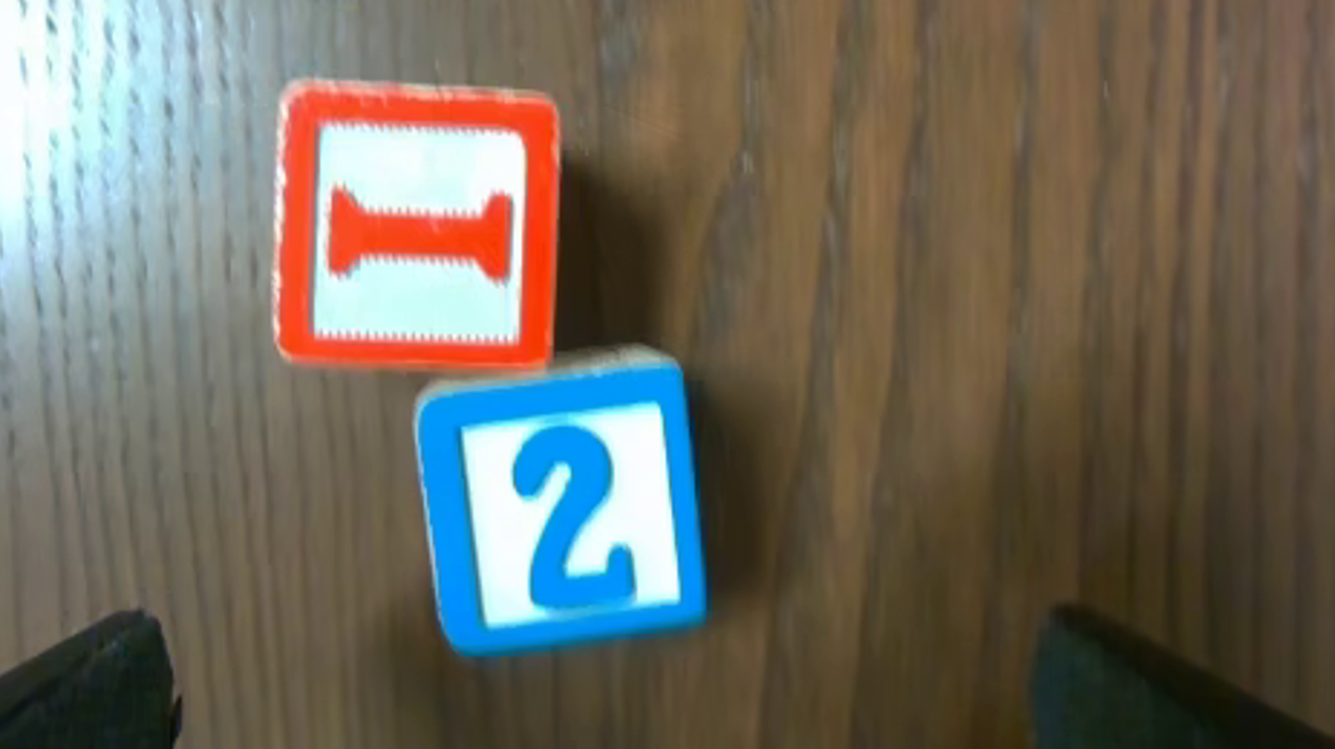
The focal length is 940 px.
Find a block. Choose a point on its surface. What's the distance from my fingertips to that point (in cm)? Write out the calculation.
Where the fingertips would meet: at (580, 685), depth ≈ 9.5 cm
Block: at (555, 447), depth ≈ 10.2 cm
Ahead = object depth - fingertip depth = 10.2 - 9.5 = 0.7 cm
Right of the fingertips ≈ -0.3 cm
Down from the fingertips ≈ -2.3 cm
Total distance = √(ahead² + right² + down²) = √(0.7² + (-0.3)² + (-2.3)²) = 2.4 cm
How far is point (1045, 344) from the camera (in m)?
0.14
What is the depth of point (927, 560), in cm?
13.8
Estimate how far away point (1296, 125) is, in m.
0.14
